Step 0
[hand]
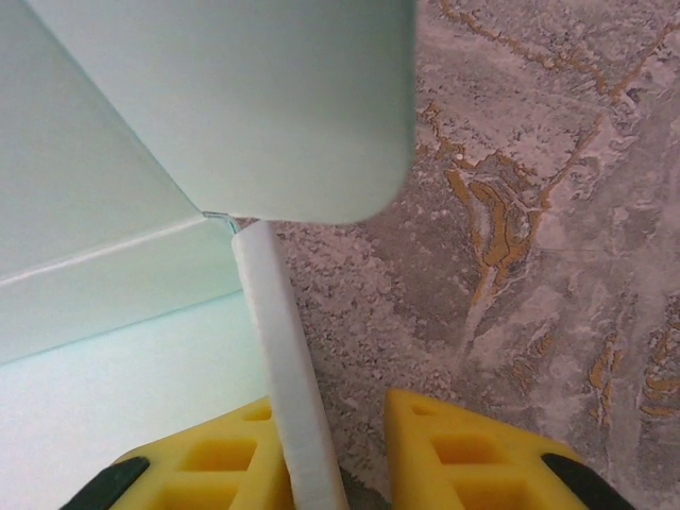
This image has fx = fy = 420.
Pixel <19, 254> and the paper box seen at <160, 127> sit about 46 mm from each other.
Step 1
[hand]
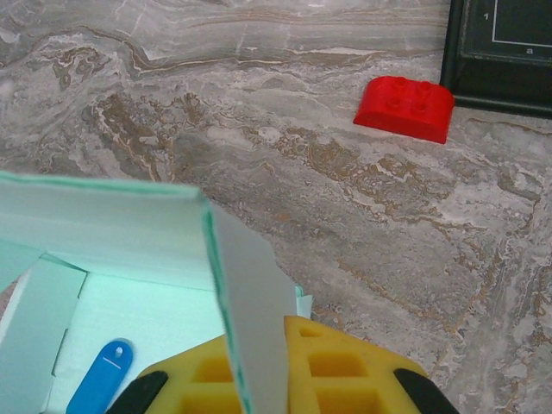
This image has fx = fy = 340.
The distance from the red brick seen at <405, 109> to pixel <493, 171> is 70 mm.
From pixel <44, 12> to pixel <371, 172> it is 358 mm.
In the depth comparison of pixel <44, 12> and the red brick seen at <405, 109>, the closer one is the red brick seen at <405, 109>.
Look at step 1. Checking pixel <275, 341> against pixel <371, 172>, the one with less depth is pixel <275, 341>.
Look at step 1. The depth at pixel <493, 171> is 217 mm.
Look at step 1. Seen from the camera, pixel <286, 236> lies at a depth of 217 mm.
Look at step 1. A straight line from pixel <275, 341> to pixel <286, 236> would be 148 mm long.
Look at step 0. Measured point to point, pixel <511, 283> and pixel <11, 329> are 122 mm apart.
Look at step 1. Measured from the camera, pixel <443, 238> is 204 mm away.
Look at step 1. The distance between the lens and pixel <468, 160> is 221 mm.
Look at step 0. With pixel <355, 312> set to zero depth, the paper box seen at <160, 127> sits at -56 mm.
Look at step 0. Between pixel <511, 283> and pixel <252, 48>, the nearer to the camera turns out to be pixel <252, 48>.
